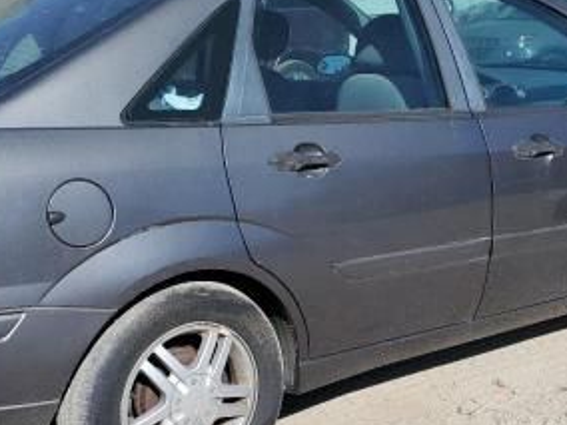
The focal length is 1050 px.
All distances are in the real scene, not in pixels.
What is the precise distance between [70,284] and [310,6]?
132cm

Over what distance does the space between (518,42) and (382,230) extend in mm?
1189

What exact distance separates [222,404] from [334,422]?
0.76 meters

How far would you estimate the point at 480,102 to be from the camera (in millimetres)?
3818

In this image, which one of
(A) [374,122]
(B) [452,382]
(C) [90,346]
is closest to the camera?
(C) [90,346]

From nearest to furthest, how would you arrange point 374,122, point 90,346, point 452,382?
point 90,346, point 374,122, point 452,382

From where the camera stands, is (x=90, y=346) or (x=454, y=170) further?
(x=454, y=170)

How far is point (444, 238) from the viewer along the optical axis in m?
3.65

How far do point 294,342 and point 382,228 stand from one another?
0.48m

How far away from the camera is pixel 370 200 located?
344 cm

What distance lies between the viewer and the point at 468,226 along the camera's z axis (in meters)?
3.70

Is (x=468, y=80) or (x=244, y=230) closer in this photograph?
(x=244, y=230)

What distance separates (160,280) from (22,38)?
3.20ft

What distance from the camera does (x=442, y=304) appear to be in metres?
3.73

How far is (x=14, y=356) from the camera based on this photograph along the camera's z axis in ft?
9.28

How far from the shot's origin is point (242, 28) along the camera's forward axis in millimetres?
3317

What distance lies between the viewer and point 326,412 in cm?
398

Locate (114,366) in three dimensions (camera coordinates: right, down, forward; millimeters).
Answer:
(-483, 440, 2984)

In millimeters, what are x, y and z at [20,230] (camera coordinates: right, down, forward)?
(-706, 48, 2800)

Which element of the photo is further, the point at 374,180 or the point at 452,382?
the point at 452,382

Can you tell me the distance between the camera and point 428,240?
3.60 meters

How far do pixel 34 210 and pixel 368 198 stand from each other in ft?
3.71

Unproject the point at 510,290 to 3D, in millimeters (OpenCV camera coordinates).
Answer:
(847, 291, 3934)
